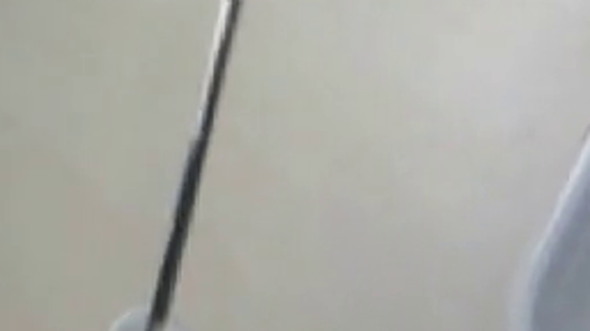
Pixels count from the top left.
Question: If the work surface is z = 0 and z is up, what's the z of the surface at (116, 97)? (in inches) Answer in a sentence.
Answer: Its height is 0.0 in.

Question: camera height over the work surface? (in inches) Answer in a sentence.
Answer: It's 7.6 in up.

